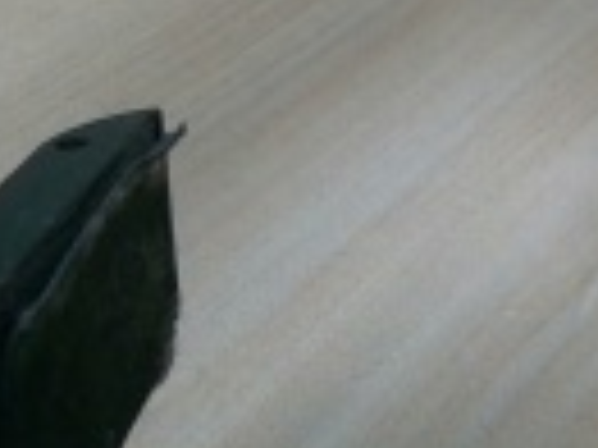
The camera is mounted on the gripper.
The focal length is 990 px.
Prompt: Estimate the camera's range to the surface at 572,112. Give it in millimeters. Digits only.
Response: 154

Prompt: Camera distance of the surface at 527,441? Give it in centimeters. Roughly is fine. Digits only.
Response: 13

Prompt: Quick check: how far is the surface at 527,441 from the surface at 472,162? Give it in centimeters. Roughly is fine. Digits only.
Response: 4

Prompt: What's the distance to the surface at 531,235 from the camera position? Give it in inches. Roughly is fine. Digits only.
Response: 6

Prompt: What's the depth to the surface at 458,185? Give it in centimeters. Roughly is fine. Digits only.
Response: 15

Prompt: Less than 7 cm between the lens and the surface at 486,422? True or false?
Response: False

